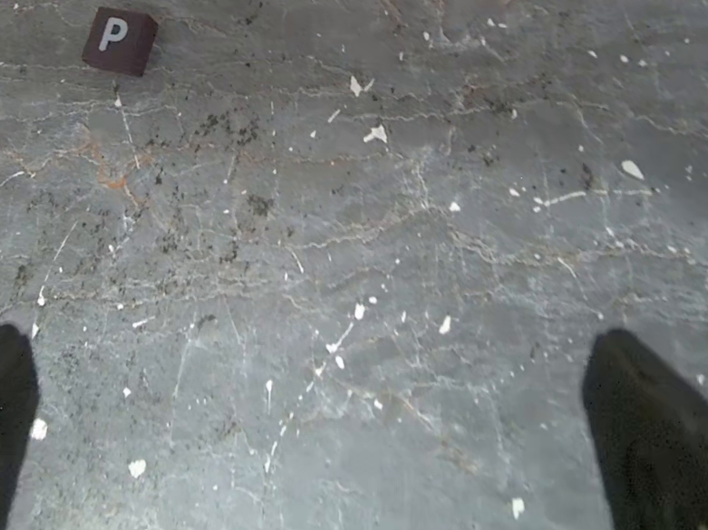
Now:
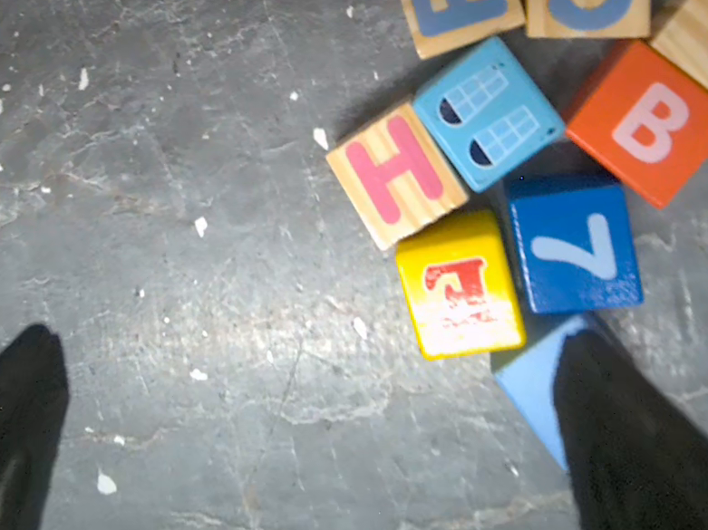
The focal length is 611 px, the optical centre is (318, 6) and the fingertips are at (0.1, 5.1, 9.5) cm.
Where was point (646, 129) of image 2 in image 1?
out of view
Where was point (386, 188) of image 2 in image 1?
out of view
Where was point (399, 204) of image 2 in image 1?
out of view
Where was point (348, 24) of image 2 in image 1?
[697, 389]
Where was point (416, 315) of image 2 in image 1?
out of view
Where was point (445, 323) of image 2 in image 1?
out of view
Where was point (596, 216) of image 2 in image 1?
out of view
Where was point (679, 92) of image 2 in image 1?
out of view
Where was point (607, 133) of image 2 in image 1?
out of view
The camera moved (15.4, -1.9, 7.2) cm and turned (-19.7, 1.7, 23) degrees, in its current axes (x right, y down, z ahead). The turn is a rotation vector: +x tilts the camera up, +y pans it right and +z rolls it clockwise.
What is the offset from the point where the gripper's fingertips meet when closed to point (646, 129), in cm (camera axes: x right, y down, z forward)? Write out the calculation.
In image 1: out of view, so can't triangulate
Depth by eye ~ 15.4 cm
Right of the camera ~ 8.3 cm
Down from the camera ~ 2.9 cm
From the fingertips = (right, down, depth) - fingertips = (8.3, 2.9, 15.4) - (0.1, 5.1, 9.5) = (8.2, -2.2, 5.9) cm
Between the fingers? no
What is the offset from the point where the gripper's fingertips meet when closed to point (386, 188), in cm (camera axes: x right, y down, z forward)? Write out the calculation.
In image 1: out of view, so can't triangulate
Depth by eye ~ 17.3 cm
Right of the camera ~ 1.9 cm
Down from the camera ~ 4.8 cm
From the fingertips = (right, down, depth) - fingertips = (1.9, 4.8, 17.3) - (0.1, 5.1, 9.5) = (1.8, -0.3, 7.8) cm
Between the fingers? no
